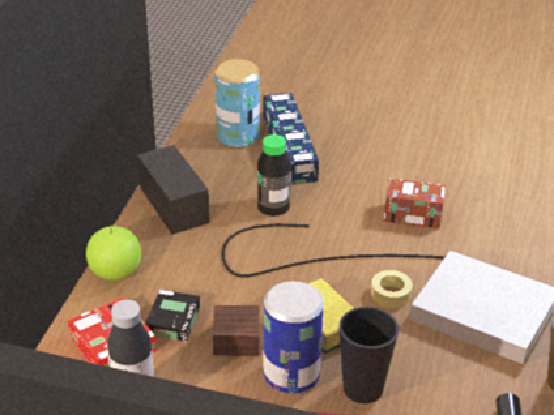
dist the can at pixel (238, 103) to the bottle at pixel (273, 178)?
Around 0.17 m.
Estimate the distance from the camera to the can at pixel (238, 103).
It's roughly 1.55 m from the lens.
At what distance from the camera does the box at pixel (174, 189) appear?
Roughly 1.42 m from the viewpoint.
